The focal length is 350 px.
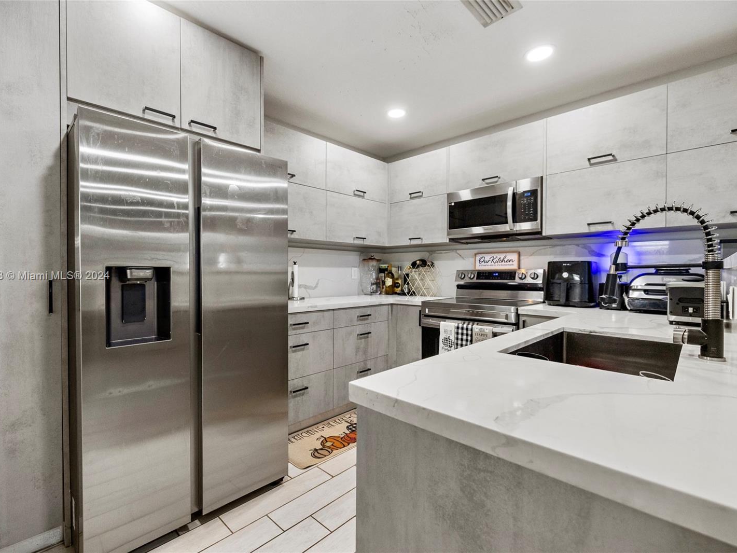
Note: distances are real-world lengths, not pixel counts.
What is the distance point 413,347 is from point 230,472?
5.79 feet

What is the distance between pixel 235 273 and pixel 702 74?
2.84 metres

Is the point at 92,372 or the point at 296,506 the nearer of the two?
the point at 92,372

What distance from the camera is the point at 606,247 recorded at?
2.68 m

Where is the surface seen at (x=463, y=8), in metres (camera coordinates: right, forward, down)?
(0.48, 1.82, -1.37)

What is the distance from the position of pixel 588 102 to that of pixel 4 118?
11.3 ft

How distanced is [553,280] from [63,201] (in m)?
2.98

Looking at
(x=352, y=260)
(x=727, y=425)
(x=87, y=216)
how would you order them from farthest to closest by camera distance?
(x=352, y=260) → (x=87, y=216) → (x=727, y=425)

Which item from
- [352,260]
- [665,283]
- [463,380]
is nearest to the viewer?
[463,380]

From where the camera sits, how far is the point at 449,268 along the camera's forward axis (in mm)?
3542

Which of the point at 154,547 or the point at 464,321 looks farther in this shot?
the point at 464,321

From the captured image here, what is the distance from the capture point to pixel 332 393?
2.74m

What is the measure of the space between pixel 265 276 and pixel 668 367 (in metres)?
1.81

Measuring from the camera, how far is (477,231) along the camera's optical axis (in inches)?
115

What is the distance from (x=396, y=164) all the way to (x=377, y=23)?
5.53ft

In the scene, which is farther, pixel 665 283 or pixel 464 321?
pixel 464 321

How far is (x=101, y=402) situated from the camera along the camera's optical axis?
1.34 meters

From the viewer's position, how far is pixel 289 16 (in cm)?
184

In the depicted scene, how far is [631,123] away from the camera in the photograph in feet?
7.56

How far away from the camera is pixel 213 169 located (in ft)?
5.39

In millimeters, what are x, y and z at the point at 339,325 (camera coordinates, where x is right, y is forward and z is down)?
(-233, 2785, 384)

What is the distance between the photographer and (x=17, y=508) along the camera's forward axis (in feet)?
4.49

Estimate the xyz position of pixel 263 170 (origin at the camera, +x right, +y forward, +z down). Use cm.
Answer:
(-55, 182, -55)
